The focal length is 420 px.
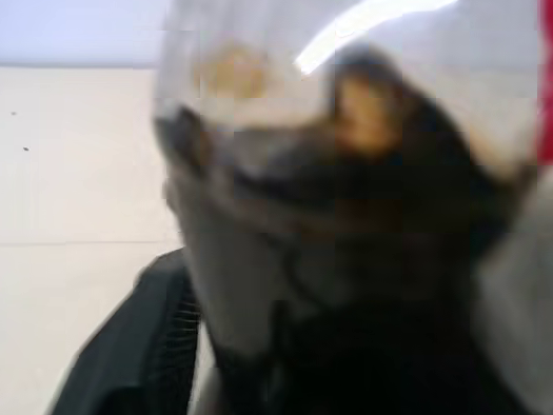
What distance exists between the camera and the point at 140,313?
70 mm

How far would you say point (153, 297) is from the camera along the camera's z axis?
72mm

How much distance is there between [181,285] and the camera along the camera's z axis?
2.64 inches

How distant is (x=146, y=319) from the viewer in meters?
0.067
